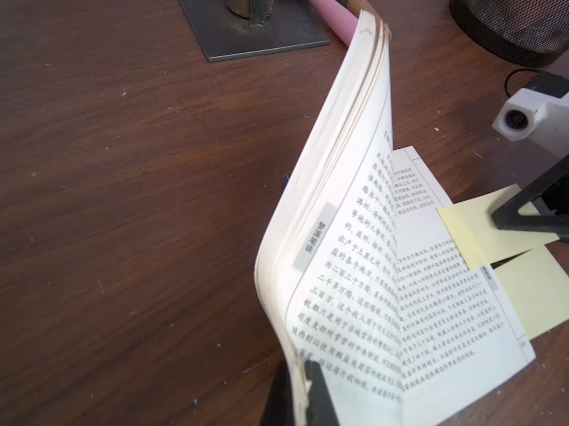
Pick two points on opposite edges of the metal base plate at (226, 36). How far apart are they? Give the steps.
Physical size ≈ 14.2 cm
Opposite edges: (193, 30), (322, 30)
Apparent size = 322 - 193 = 129 px
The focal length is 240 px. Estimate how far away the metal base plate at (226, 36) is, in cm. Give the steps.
Distance from the camera = focal length · physical size / apparent size = 240 · 14.2 / 129 = 26.4 cm
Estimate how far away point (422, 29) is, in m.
0.329
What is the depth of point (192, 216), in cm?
17.4
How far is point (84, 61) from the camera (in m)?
0.213
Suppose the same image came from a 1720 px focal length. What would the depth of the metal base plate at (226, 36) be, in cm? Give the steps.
Distance from the camera = focal length · physical size / apparent size = 1720 · 14.2 / 129 = 189.3 cm
